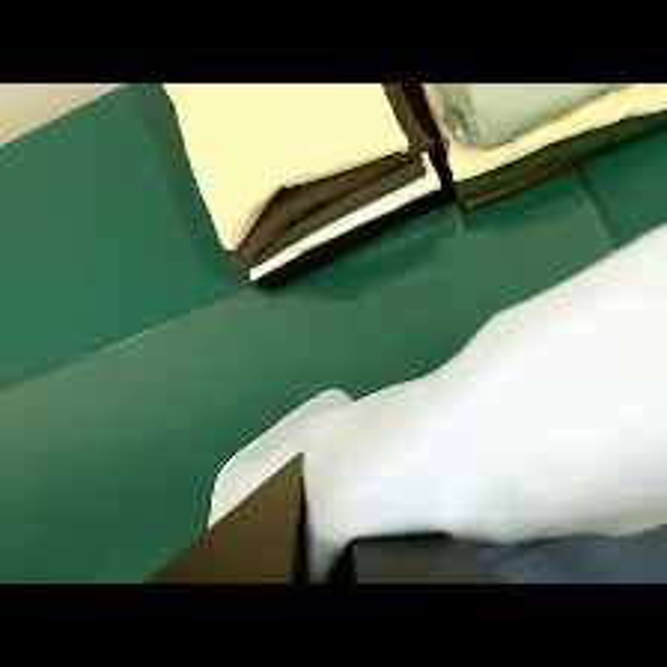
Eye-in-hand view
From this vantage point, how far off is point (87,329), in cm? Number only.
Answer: 65.9
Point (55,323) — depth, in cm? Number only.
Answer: 67.3
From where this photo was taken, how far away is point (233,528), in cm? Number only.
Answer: 12.3
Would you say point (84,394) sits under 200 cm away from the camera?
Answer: yes
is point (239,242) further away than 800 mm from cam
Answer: no
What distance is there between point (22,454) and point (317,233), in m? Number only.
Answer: 0.337
